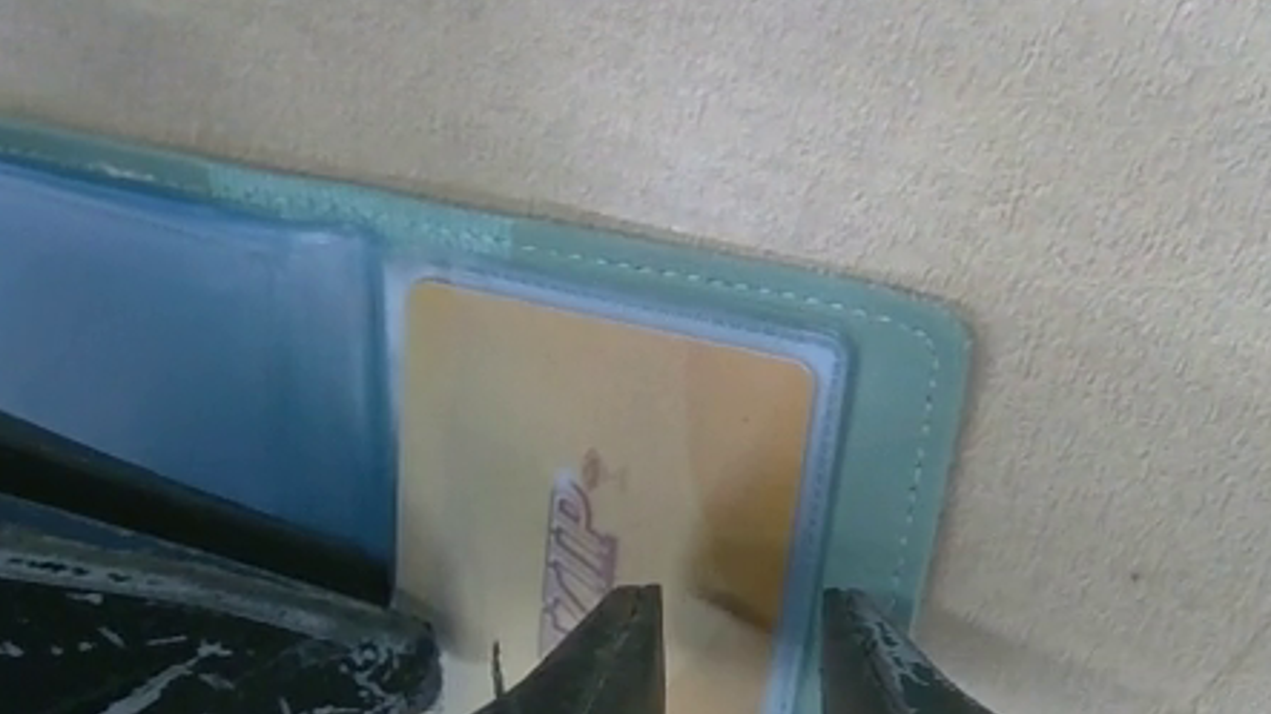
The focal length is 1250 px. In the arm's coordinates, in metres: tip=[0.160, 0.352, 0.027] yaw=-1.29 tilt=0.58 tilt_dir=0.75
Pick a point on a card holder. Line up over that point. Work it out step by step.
Card holder: pixel (153, 293)
Where the gripper would land: (774, 576)
Offset right in the image ≈ -0.086 m
Offset up in the image ≈ 0.033 m
Image right, in the arm's axes = (cos(yaw), sin(yaw)) = (cos(-1.29), sin(-1.29)) = (0.277, -0.961)
Image up, in the arm's axes = (-sin(yaw), cos(yaw)) = (0.961, 0.277)
Move = offset right × image right + offset up × image up = -0.086 × (0.277, -0.961) + 0.033 × (0.961, 0.277) = (0.008, 0.092) m
Target = tip + move = (0.160, 0.352) + (0.008, 0.092) = (0.168, 0.444) m
Length of the move = √(0.008² + 0.092²) = 0.092 m
Lined up before the move (within 0.02 m)? 0.092 ≥ 0.02, so no
